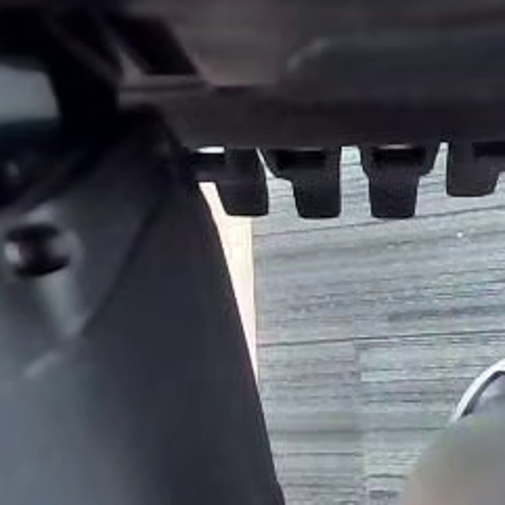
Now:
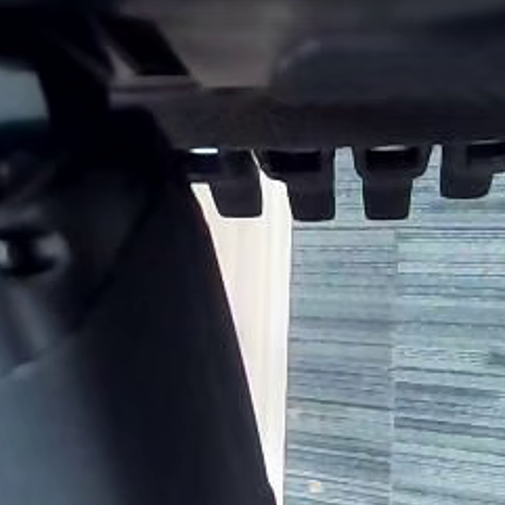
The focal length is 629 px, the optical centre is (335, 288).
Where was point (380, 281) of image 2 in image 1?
[347, 391]
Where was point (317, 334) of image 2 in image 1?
[290, 447]
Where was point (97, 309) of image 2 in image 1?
on the gripper
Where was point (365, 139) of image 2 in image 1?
on the gripper
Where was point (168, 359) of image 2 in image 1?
on the gripper
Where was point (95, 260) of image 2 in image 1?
on the gripper
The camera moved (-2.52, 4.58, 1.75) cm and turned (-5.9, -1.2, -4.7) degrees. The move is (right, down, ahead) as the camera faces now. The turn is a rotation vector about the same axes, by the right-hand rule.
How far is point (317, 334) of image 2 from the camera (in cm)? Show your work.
Same point in image 1: (290, 447)
Lens distortion: small
Without the rotation = (290, 447) rotated by (5.9, 1.2, 4.7) degrees = (294, 376)
Parallax in y = 376 - 334 = 42 px
Pixels from centre = 376 - 288 = 88 px
Depth = (focal length × move down - pixels from centre × move ahead) / parallax = (629 × 4.58 - 88 × 1.75) / 42 = (2880.82 - 154) / 42 = 2726.82 / 42 = 64.9 cm
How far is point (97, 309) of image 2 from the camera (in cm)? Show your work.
Same point in image 1: it moves with the camera, so can't triangulate
Depth by eye ≈ 5.1 cm
